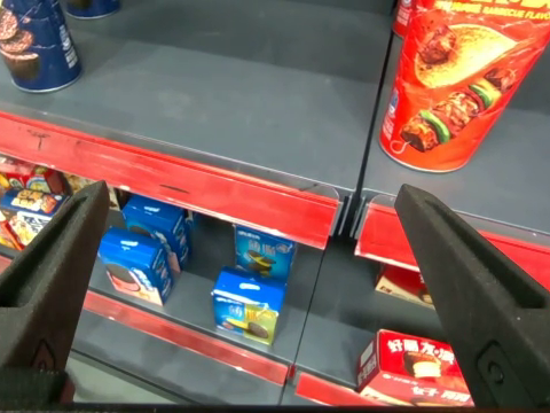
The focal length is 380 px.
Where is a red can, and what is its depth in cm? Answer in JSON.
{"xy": [476, 40], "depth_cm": 20.5}
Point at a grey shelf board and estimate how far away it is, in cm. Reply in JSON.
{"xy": [228, 84], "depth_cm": 36.3}
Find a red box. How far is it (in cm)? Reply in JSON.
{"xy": [409, 374], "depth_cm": 46.7}
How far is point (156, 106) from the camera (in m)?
0.346
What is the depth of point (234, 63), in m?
0.384
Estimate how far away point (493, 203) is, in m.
0.256
